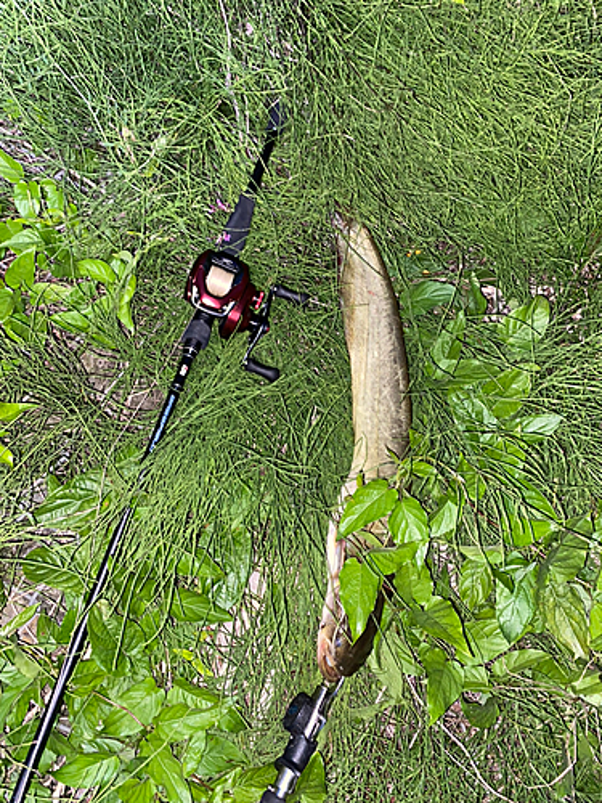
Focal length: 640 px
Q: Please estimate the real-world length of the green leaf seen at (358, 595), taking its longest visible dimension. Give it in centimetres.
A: 7 centimetres
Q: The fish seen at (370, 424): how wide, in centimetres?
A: 5 centimetres
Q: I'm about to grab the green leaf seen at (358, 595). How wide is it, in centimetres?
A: 3 centimetres
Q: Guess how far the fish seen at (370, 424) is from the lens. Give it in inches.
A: 25 inches
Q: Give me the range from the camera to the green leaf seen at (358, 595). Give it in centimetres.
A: 54 centimetres
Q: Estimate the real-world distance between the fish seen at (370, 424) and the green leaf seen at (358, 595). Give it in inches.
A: 7 inches
